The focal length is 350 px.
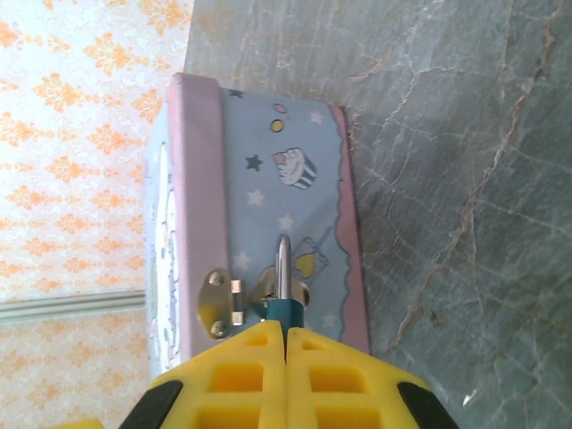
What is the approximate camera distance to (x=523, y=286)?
92 millimetres

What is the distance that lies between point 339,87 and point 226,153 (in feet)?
0.227

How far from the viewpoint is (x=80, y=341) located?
0.811 m

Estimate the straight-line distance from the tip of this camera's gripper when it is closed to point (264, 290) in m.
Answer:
0.033

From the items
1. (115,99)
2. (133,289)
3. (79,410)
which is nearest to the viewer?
(115,99)

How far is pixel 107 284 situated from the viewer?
85.2 cm

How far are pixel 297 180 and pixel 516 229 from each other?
0.254 feet

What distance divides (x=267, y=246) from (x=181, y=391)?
0.241 feet

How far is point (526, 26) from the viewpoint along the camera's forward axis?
9.1 cm

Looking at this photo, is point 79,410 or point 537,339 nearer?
point 537,339

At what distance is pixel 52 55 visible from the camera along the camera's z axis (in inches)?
17.52

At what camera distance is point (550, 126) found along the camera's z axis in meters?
0.086

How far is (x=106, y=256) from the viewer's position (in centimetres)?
77.3

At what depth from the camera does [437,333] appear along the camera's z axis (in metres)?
0.116

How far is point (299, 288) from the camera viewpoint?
132 mm

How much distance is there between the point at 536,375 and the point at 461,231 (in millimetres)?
42

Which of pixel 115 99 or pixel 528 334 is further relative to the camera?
pixel 115 99

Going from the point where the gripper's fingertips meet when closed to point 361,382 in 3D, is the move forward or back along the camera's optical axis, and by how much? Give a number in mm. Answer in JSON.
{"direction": "back", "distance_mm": 25}

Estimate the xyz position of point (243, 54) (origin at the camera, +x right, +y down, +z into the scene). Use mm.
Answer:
(-37, -127, 280)

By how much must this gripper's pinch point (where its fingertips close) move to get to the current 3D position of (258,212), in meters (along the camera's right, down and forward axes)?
(-0.012, -0.035, 0.038)

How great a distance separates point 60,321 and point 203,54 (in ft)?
2.489

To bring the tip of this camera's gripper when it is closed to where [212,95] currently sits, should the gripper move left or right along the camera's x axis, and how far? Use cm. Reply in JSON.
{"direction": "left", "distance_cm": 2.9}

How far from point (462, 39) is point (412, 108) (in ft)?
0.085

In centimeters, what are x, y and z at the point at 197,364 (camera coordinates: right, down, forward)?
(-1.9, 3.1, 7.0)

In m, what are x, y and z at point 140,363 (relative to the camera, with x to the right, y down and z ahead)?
(-0.355, 0.361, 0.826)

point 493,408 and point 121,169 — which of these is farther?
point 121,169

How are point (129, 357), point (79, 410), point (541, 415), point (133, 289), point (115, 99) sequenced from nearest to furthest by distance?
point (541, 415) → point (115, 99) → point (79, 410) → point (129, 357) → point (133, 289)
